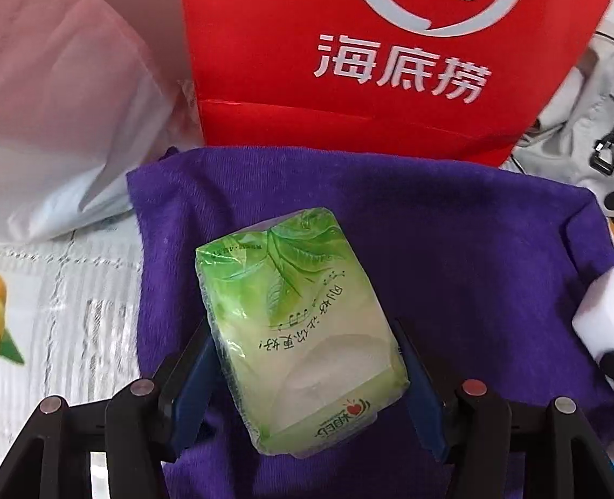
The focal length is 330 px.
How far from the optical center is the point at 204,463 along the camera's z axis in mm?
107

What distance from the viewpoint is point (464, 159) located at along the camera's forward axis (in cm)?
20.7

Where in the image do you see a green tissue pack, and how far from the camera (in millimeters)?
(299, 333), 101 millimeters

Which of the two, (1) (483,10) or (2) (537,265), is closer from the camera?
(1) (483,10)

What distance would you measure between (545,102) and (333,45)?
14.5 centimetres

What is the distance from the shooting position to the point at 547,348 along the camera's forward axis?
0.600 ft

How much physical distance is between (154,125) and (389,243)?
159 millimetres

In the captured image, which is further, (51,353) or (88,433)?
(51,353)

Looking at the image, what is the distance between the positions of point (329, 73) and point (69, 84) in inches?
5.01

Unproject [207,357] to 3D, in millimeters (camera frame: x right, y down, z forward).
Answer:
(-31, 34, 98)

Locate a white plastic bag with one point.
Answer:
[4, 79]

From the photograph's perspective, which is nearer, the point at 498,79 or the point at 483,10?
the point at 483,10

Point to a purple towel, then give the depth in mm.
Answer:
[446,240], 207 mm

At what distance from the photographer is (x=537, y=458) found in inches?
2.20

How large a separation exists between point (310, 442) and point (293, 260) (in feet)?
0.20

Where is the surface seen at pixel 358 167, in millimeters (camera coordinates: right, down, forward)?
(30, -47, 185)

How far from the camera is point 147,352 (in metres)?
0.12

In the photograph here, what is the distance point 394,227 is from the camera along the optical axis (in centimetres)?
20.4

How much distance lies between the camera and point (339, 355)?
0.317 ft

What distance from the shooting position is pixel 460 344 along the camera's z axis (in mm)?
179
